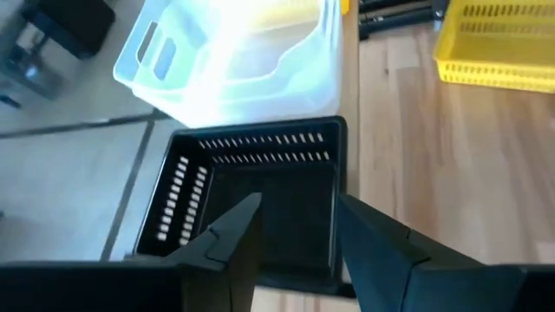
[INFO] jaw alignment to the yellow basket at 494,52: right by 28.7 cm, up by 6.2 cm
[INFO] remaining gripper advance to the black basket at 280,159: 13.9 cm
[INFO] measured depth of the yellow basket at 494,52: 38.5 cm
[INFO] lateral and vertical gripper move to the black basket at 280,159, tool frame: left by 1.0 cm, down by 3.2 cm
